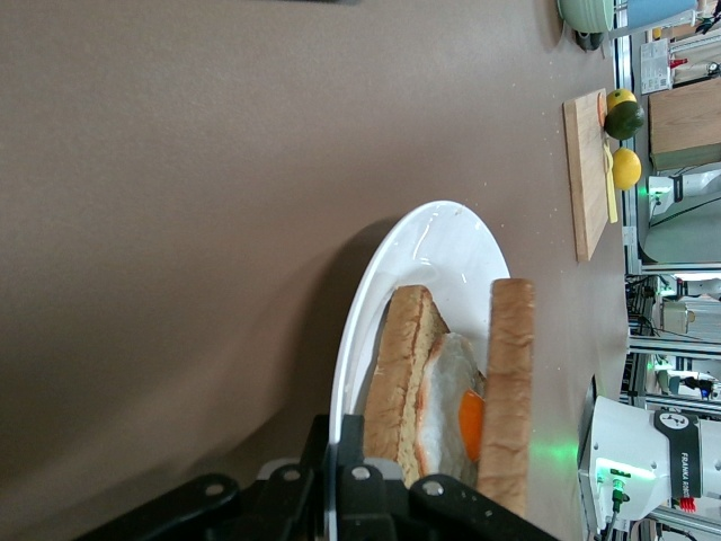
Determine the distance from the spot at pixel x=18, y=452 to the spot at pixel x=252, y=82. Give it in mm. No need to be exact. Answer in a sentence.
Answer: Measured point to point, the spot at pixel x=18, y=452 and the spot at pixel x=252, y=82 are 134 mm apart.
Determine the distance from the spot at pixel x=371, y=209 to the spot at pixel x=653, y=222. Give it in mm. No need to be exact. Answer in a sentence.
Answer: Measured point to point, the spot at pixel x=371, y=209 and the spot at pixel x=653, y=222 are 2552 mm apart.
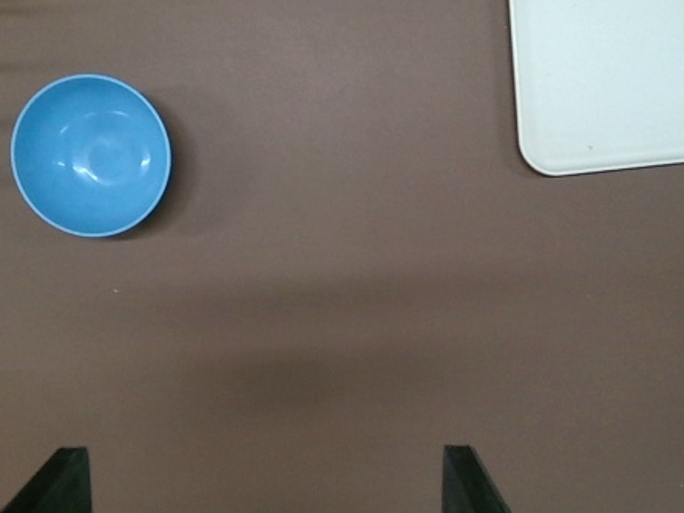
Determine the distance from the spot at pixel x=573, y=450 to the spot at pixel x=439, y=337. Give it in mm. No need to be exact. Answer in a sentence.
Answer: Measured point to point, the spot at pixel x=573, y=450 and the spot at pixel x=439, y=337 are 171 mm apart.
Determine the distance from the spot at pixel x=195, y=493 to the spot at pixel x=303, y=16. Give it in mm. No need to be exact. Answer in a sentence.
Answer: Measured point to point, the spot at pixel x=195, y=493 and the spot at pixel x=303, y=16 are 461 mm apart.
